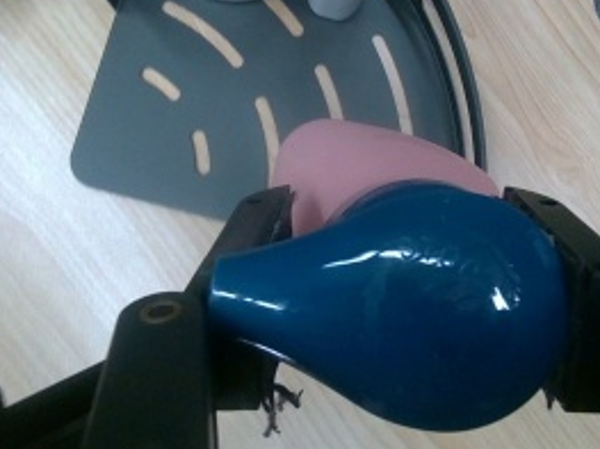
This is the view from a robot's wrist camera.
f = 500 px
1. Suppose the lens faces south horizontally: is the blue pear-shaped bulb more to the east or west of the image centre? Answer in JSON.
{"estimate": "west"}
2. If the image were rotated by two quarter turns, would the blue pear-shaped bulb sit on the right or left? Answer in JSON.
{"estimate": "left"}
